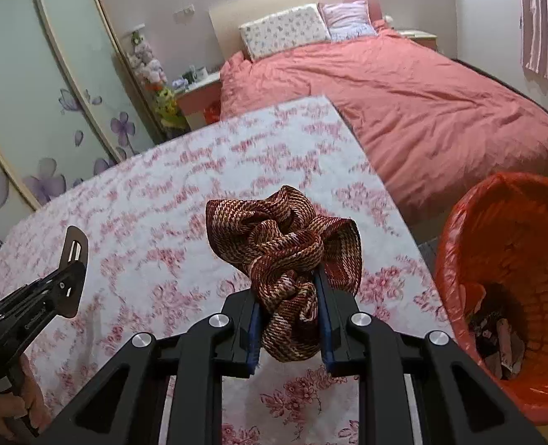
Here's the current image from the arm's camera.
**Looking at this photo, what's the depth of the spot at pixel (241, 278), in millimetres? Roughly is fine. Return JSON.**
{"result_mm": 220}

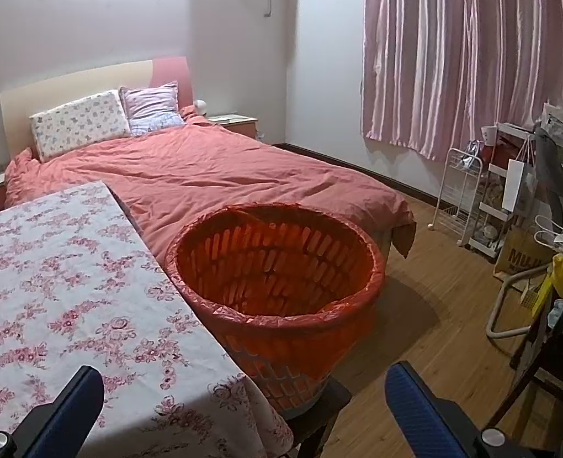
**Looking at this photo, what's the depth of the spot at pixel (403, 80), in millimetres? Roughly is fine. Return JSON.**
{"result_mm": 2271}

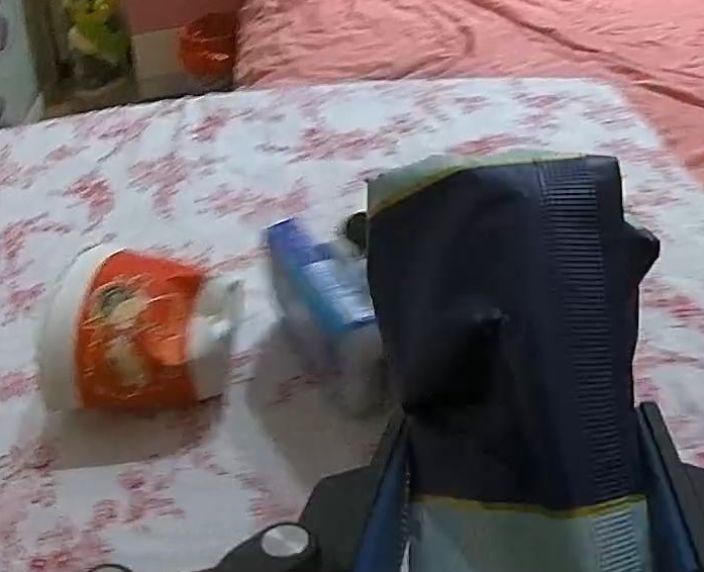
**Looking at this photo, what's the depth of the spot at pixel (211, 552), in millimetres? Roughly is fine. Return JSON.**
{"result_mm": 215}

